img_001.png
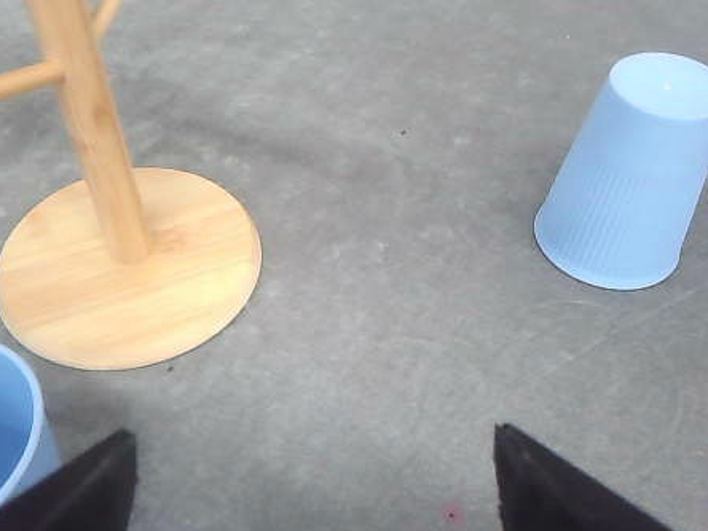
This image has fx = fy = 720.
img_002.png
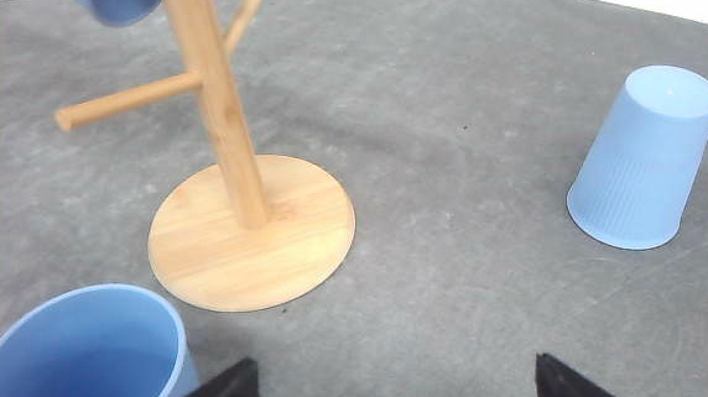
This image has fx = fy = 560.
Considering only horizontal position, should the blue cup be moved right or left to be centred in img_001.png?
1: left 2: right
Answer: 1
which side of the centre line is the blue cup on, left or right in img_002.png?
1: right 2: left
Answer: 1
